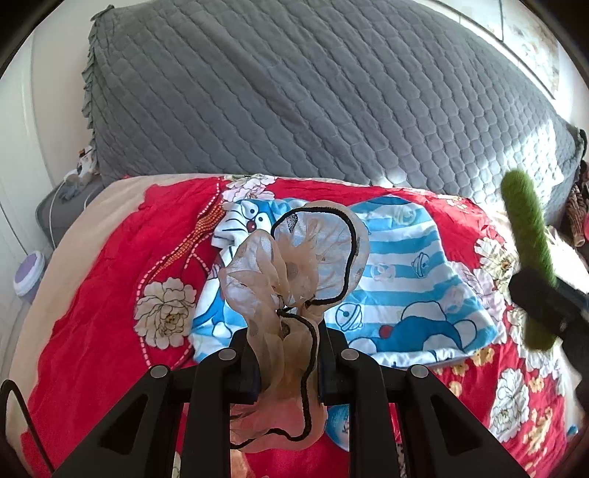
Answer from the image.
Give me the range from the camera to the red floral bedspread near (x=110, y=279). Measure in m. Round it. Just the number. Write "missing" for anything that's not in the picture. 0.25
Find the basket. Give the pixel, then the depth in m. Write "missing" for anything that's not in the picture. missing
